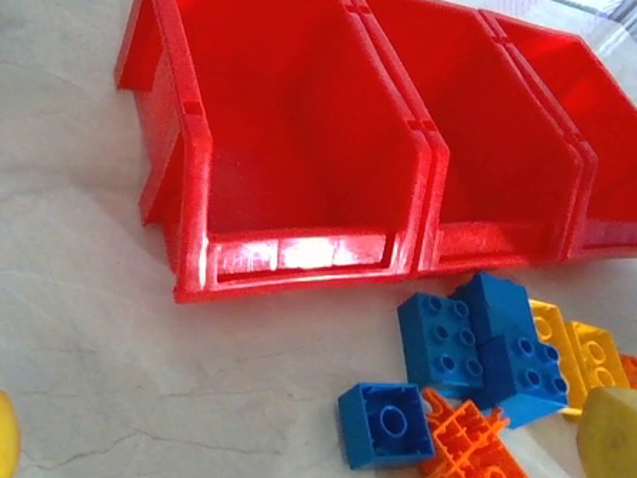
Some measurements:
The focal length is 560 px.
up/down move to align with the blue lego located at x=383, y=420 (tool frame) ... 12 cm down
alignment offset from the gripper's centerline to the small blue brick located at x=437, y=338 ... 7 cm right, then 11 cm down
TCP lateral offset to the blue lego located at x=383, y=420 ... 4 cm right
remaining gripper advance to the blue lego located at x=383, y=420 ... 11 cm
